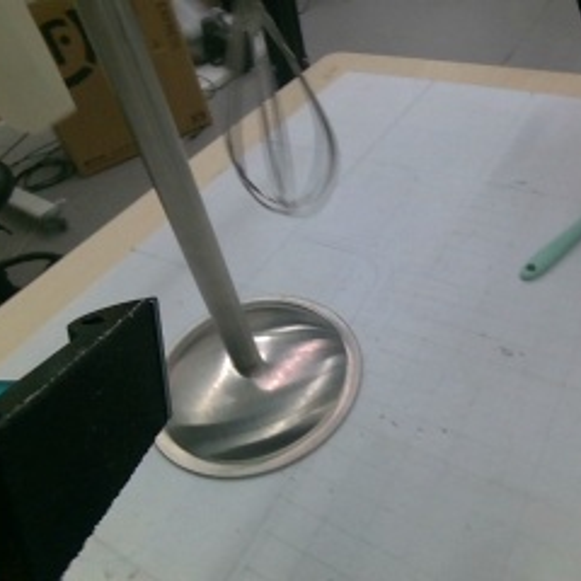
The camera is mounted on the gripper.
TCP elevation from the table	20 cm
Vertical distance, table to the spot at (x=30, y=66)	21 cm
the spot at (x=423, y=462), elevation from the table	0 cm
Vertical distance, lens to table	29 cm
